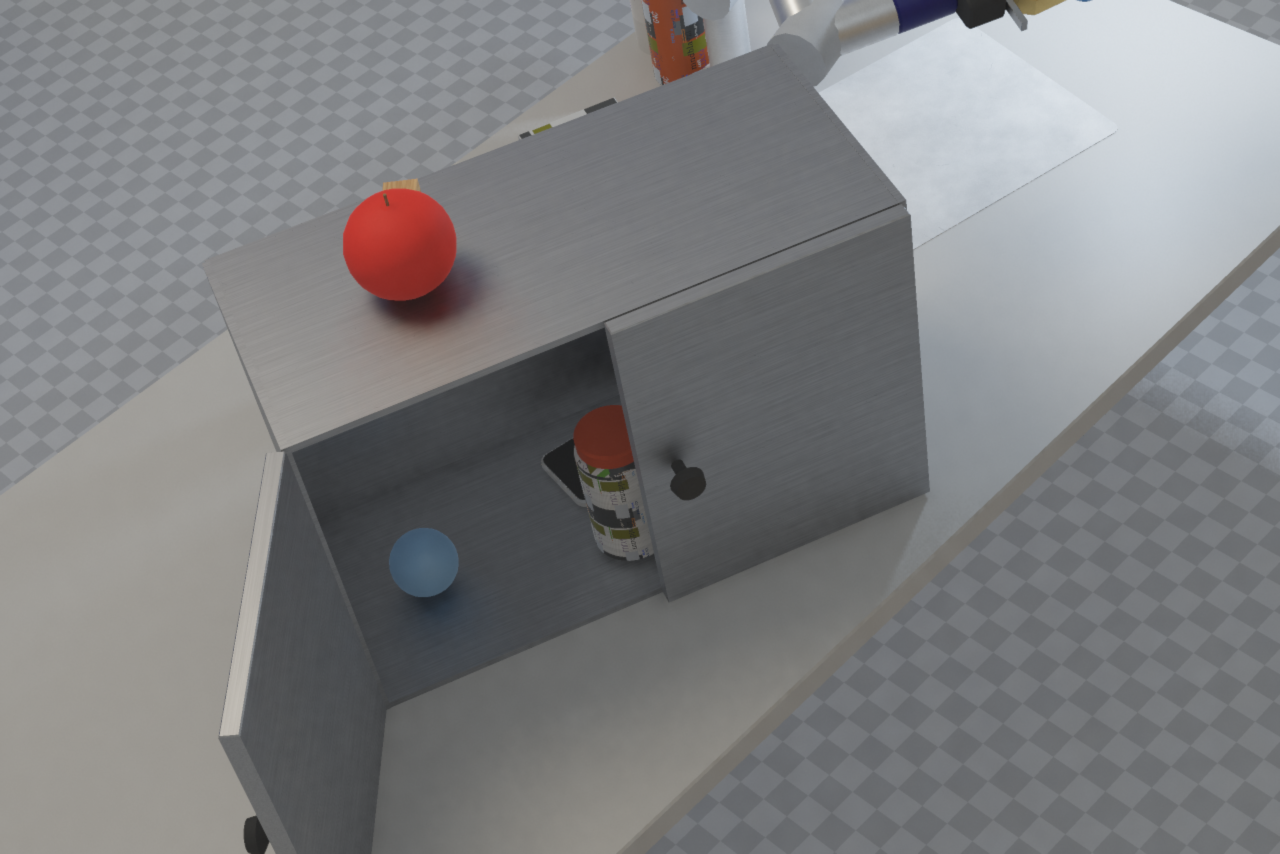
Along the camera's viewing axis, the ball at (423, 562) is 1.75 m out.
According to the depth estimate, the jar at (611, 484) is 1.71 m from the camera.
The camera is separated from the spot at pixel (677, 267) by 1.56 m.
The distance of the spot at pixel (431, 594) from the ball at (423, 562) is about 0.03 m.
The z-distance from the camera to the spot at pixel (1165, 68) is 2.12 m.
